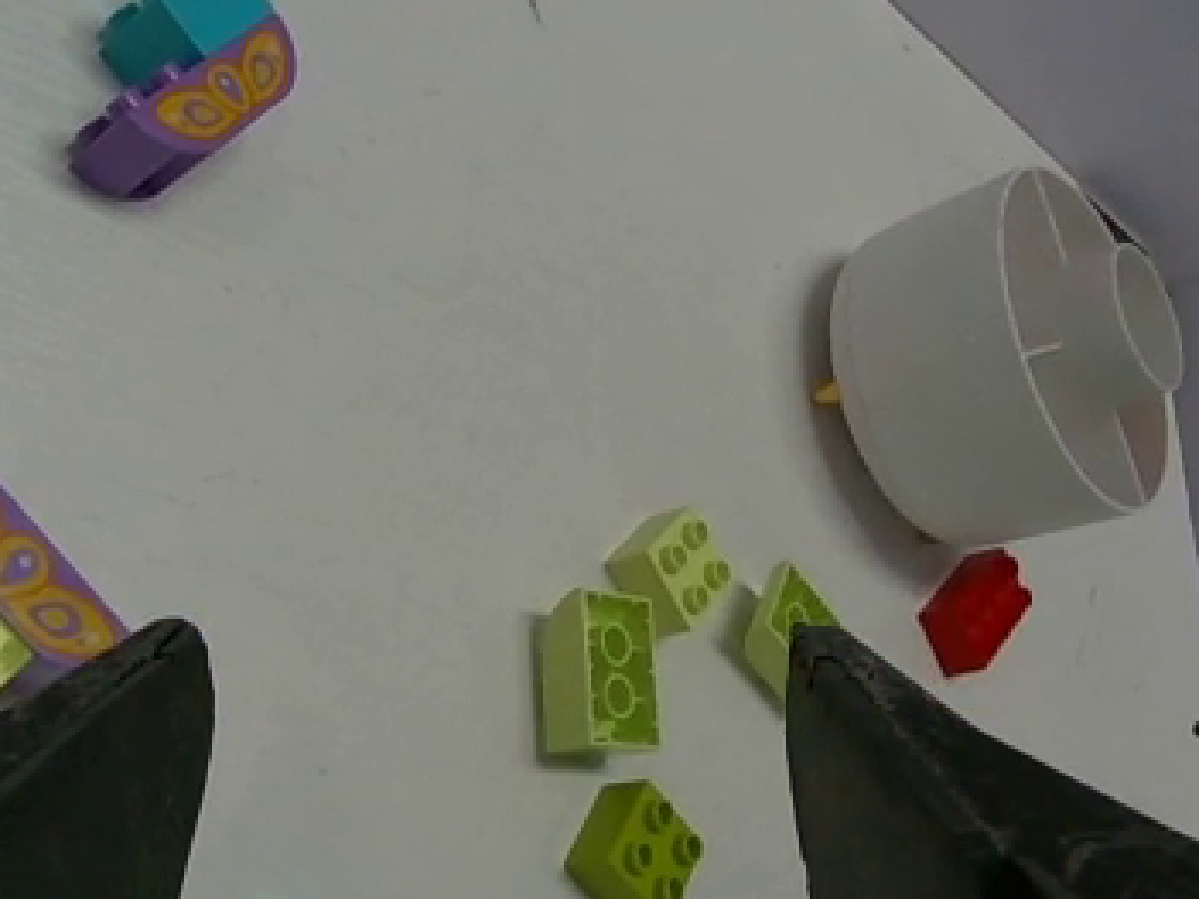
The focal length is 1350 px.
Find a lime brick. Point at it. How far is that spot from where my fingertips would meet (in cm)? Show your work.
Where the fingertips would meet: at (493, 653), depth ~ 14.9 cm
Lime brick: at (630, 856), depth ~ 39.4 cm
Ahead = object depth - fingertip depth = 39.4 - 14.9 = 24.5 cm
Right of the fingertips ~ 3.1 cm
Down from the fingertips ~ 8.7 cm
Total distance = sqrt(ahead**2 + right**2 + down**2) = sqrt(24.5**2 + 3.1**2 + 8.7**2) = 26.2 cm
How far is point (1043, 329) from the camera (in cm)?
52.8
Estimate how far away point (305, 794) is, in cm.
34.5
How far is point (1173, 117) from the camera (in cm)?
80.1
